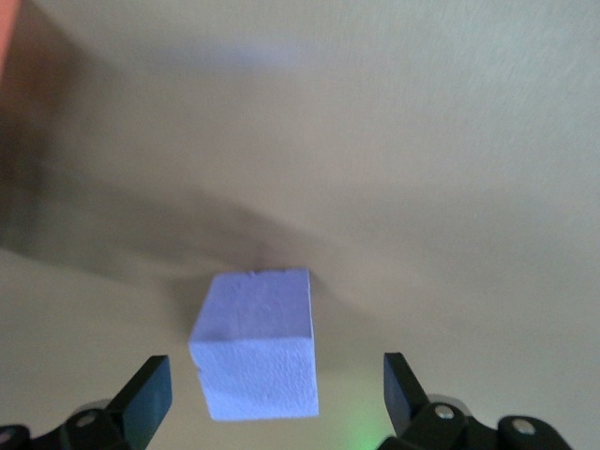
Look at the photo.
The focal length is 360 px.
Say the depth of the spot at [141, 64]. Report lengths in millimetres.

Roughly 168 mm from the viewpoint.

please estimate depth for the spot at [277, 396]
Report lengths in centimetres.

Around 18.1 cm.

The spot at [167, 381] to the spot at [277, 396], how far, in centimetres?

About 5.9 cm apart.

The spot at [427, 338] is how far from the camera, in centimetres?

Looks like 24.6 cm.

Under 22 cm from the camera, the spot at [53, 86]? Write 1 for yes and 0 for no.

1

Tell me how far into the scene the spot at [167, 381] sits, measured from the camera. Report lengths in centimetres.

Approximately 14.6 cm.

